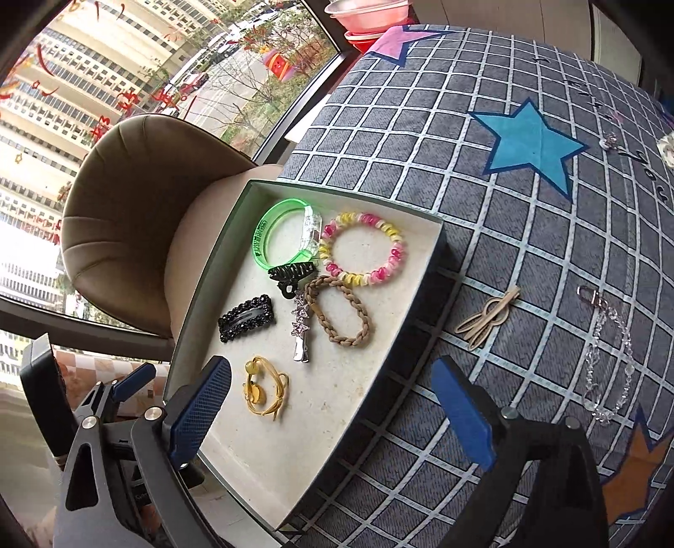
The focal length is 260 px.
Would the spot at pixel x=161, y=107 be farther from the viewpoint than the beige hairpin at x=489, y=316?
yep
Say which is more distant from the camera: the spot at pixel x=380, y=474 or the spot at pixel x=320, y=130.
spot at pixel x=320, y=130
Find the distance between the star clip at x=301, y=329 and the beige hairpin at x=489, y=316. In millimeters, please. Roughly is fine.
144
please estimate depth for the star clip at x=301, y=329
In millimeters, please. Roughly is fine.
209
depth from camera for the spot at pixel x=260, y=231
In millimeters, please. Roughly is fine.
258
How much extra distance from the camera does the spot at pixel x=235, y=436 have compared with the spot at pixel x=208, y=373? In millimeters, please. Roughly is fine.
139
